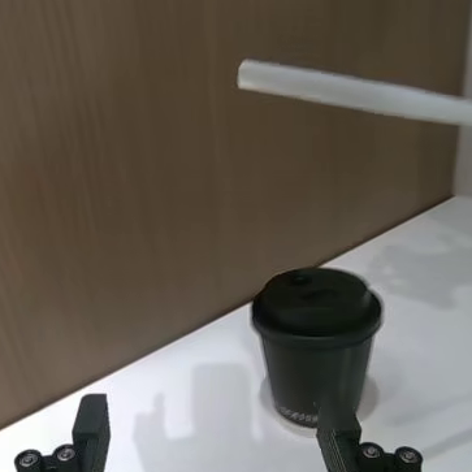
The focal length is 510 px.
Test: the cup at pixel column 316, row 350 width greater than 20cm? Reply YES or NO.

NO

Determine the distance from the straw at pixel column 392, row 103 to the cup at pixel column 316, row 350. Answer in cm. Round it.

Roughly 17cm.

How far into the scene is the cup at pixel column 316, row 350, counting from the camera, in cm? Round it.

Approximately 31cm.

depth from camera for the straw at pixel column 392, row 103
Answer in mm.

The depth is 171mm.

